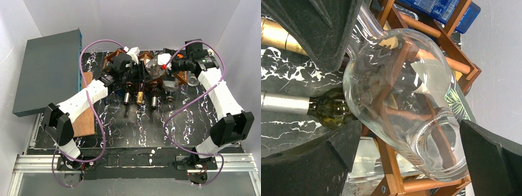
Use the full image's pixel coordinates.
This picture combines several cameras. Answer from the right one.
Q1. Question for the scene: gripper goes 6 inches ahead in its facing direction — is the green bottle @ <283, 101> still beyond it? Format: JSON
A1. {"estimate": false}

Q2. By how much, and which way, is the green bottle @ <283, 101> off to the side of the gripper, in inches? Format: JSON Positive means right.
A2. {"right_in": -6.9}

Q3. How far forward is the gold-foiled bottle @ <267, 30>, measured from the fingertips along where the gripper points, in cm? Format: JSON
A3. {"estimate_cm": 10.4}

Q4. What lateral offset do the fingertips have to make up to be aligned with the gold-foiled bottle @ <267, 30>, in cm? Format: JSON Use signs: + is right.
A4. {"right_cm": -15.7}

